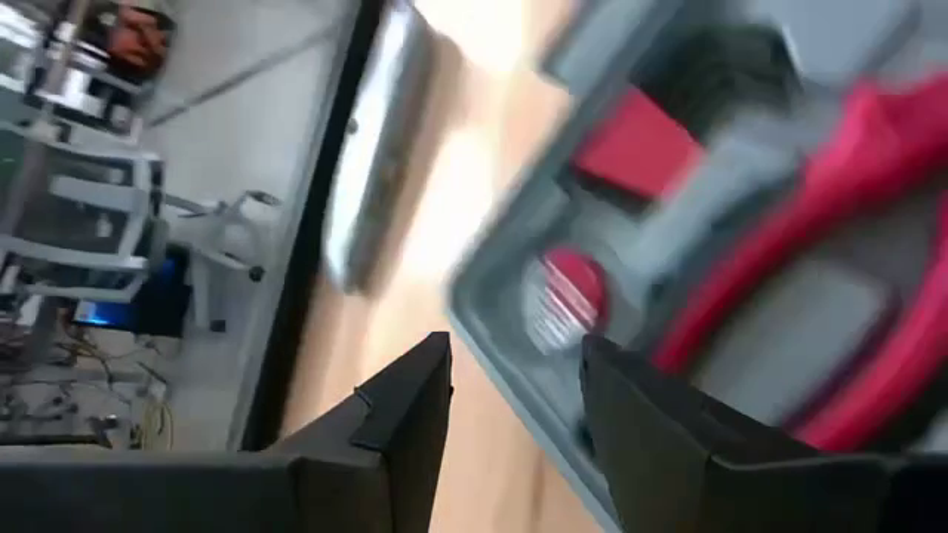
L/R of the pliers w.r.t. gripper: Right.
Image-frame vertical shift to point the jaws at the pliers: Up.
